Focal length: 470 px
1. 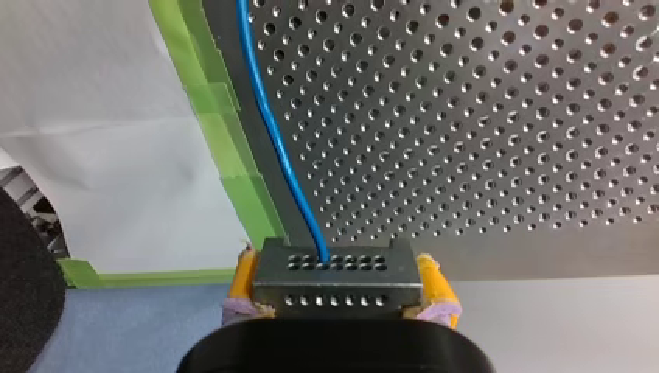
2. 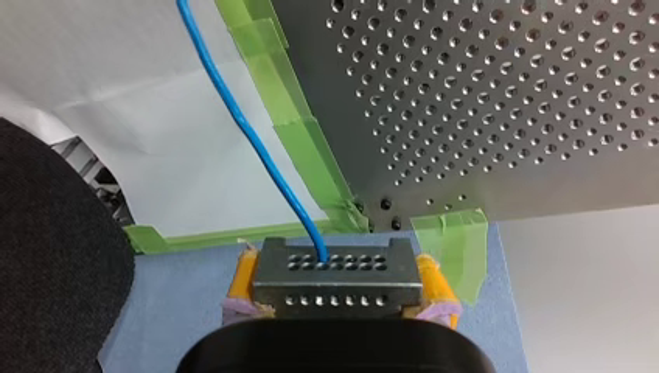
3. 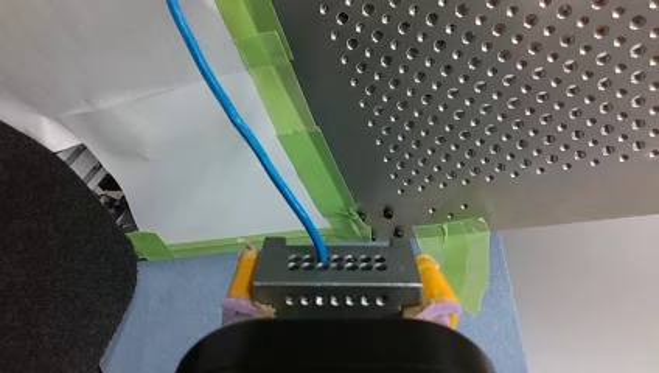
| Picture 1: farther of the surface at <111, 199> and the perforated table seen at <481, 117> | the surface at <111, 199> |
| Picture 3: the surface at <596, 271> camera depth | 52cm |
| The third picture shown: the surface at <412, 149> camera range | 41cm |
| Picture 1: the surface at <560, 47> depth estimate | 31cm |
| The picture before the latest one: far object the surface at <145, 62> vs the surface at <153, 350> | the surface at <153, 350> |
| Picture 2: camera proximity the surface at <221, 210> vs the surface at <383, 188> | the surface at <383, 188> |
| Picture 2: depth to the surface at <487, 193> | 43cm |
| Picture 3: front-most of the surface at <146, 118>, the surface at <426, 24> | the surface at <426, 24> |
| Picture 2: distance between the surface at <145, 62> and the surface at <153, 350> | 50cm |
